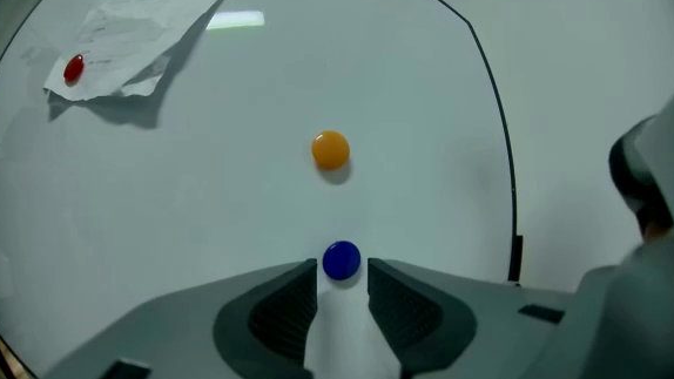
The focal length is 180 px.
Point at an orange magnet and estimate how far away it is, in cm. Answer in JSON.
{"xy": [331, 148], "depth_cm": 12.7}
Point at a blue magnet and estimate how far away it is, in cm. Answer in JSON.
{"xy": [342, 262], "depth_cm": 12.0}
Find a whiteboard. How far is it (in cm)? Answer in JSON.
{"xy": [411, 70], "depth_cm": 19.3}
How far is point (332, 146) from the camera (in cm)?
12.8
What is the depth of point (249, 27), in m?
0.127
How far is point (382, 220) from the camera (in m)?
0.144
